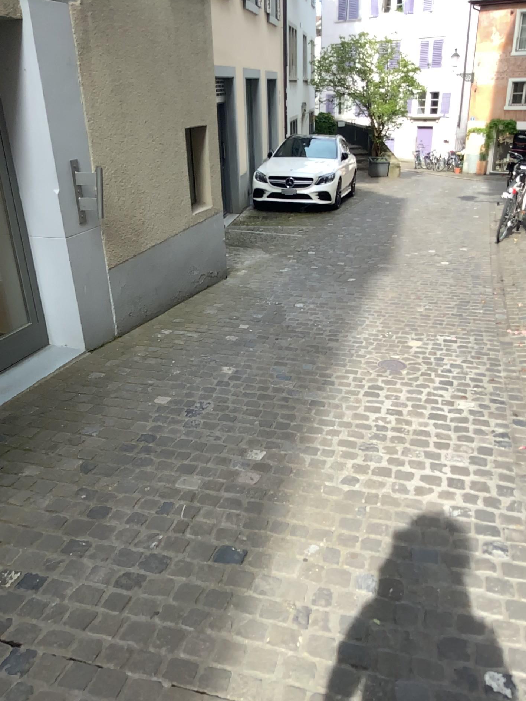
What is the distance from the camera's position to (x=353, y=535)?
2.33 m

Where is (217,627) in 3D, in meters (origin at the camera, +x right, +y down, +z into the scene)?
(-0.15, 0.90, 1.91)

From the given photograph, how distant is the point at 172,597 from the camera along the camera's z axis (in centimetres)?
203

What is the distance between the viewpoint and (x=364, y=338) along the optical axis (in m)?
4.42

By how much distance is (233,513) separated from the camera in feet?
8.11

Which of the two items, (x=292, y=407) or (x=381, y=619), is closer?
(x=381, y=619)

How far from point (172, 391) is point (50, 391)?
0.75m

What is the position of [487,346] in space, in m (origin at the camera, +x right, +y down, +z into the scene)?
(1.60, -0.03, 4.22)

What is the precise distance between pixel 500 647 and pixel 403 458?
3.63 feet

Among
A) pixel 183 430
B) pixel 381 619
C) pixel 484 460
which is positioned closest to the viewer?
pixel 381 619

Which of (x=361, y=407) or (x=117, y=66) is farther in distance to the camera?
(x=117, y=66)

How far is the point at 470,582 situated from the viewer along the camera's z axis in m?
2.10

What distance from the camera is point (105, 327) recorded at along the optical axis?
4.34 m

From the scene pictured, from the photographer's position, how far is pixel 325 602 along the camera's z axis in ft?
6.59

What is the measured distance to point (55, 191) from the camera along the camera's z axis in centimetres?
364

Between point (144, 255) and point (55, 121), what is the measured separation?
1.38m

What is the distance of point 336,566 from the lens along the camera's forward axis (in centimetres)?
217

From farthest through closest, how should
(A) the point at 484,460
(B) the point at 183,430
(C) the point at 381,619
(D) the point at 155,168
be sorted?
(D) the point at 155,168, (B) the point at 183,430, (A) the point at 484,460, (C) the point at 381,619

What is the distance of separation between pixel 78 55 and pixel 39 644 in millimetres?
3353

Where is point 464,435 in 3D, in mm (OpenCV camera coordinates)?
(1047, 443, 3064)

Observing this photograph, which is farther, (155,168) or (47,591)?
(155,168)

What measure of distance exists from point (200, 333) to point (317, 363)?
103 cm

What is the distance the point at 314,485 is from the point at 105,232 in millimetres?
2494
